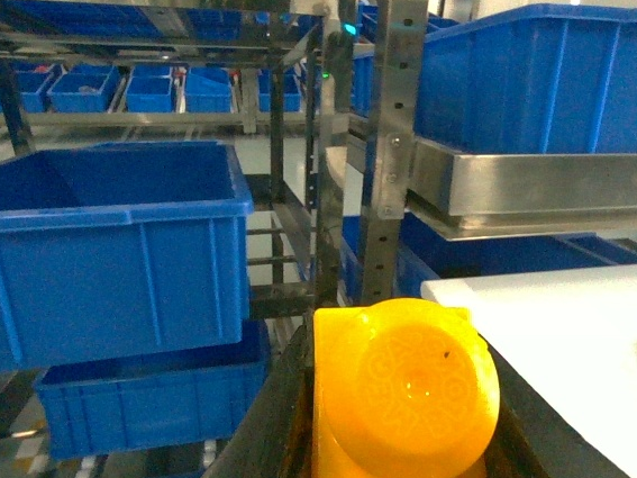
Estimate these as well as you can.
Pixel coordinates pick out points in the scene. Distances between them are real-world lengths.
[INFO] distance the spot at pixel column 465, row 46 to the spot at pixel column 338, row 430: 633 millimeters
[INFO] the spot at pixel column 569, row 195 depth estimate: 537 millimeters
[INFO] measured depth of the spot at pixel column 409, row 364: 66 millimeters
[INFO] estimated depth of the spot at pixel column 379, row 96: 590 millimeters
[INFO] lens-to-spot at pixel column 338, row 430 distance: 66 millimeters
